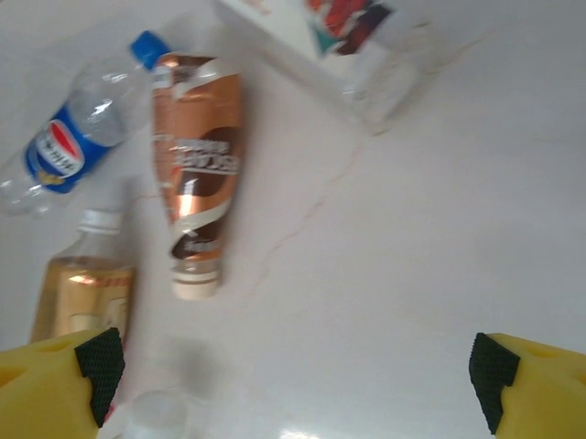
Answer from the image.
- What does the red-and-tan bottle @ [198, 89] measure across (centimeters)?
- The estimated width of the red-and-tan bottle @ [198, 89] is 5.3 cm.
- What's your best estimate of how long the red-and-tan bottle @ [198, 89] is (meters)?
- The true length of the red-and-tan bottle @ [198, 89], not its pixel size, is 0.160 m.
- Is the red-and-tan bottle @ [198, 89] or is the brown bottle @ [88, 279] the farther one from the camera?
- Given the red-and-tan bottle @ [198, 89] and the brown bottle @ [88, 279], the farther one from the lens is the brown bottle.
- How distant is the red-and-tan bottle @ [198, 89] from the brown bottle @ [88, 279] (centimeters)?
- The segment joining the brown bottle @ [88, 279] and the red-and-tan bottle @ [198, 89] has a length of 16.8 cm.
